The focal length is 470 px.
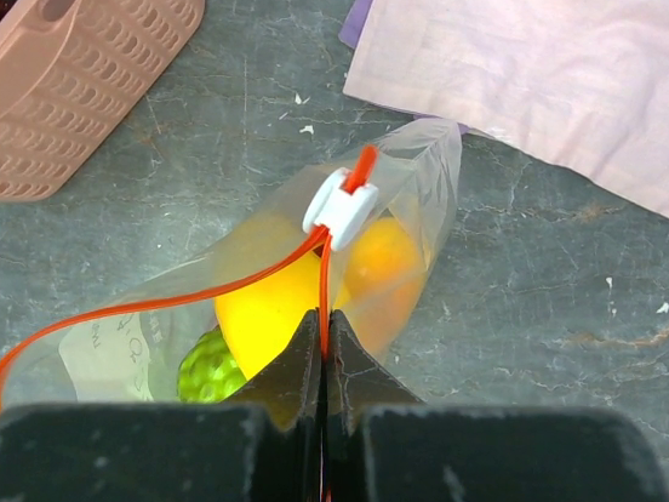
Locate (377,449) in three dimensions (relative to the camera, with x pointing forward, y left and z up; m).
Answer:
(0.033, -0.003, -0.014)

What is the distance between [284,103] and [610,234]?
277 mm

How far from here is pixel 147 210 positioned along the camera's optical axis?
1.275ft

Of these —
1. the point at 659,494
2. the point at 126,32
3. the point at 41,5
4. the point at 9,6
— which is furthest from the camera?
the point at 9,6

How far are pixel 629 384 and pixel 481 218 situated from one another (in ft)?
0.584

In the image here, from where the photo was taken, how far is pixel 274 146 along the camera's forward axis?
0.382 meters

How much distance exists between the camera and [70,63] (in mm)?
278

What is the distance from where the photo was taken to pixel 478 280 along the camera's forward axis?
377mm

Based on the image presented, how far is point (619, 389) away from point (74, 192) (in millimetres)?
473

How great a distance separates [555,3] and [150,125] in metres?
0.326

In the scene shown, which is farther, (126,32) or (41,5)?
(126,32)

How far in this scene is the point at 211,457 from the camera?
3.2cm

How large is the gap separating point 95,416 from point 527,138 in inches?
14.94

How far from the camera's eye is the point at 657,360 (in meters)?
0.372

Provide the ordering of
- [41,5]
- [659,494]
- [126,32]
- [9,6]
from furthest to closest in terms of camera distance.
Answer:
[9,6]
[126,32]
[41,5]
[659,494]

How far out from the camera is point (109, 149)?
15.30 inches

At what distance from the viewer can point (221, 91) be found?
1.255 feet

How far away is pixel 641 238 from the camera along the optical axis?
14.55 inches

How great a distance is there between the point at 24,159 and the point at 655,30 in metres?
0.451

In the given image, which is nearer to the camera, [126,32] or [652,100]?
[126,32]

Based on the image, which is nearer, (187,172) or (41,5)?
(41,5)

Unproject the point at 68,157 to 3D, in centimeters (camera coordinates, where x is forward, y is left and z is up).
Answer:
(35.5, 20.1, 7.1)

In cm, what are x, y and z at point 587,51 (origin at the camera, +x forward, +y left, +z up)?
(35.4, -18.8, 14.8)
